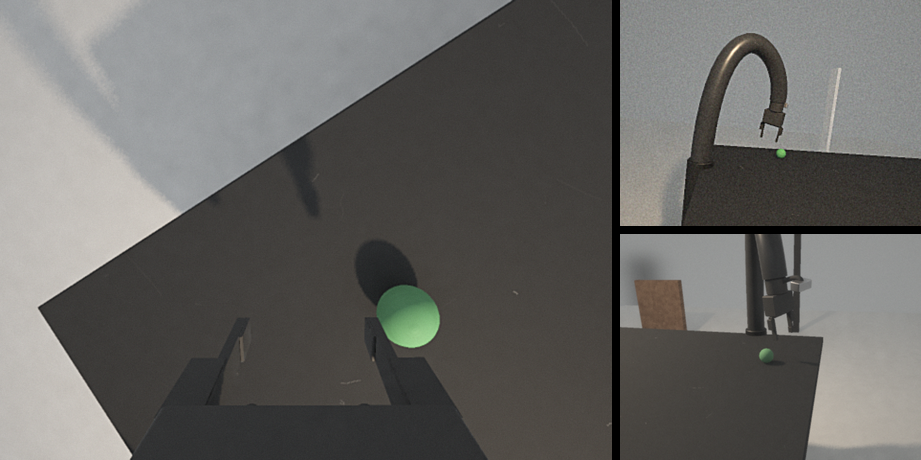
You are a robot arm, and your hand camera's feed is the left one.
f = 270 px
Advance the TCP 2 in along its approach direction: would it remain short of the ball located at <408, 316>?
no
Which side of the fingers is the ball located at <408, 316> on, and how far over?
right 66 mm
